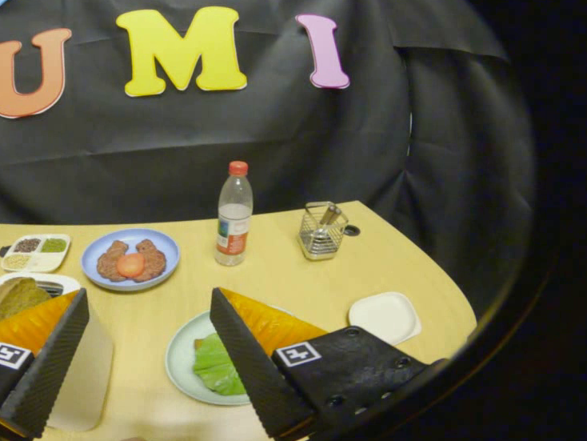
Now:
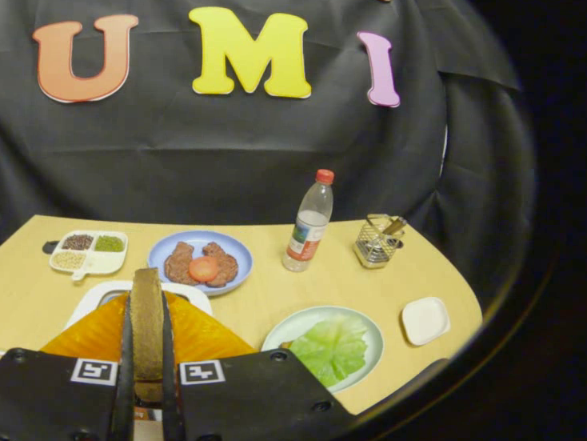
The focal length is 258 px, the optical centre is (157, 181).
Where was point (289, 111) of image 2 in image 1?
[225, 104]
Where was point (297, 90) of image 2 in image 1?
[230, 82]
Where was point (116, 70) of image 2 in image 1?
[53, 82]
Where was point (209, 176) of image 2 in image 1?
[149, 175]
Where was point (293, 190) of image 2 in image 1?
hidden
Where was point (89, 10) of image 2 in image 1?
[28, 26]
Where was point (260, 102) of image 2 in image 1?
[194, 98]
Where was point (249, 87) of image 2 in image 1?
[181, 85]
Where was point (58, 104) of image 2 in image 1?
[6, 120]
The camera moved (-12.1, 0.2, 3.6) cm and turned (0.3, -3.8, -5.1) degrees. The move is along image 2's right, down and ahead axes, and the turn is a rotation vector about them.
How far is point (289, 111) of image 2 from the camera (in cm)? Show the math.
Match in image 1: (225, 104)
Lens distortion: too large to triangulate
Estimated depth ≈ 66.3 cm
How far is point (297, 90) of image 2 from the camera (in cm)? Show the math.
Match in image 1: (230, 82)
Lens distortion: too large to triangulate
Estimated depth ≈ 63.8 cm
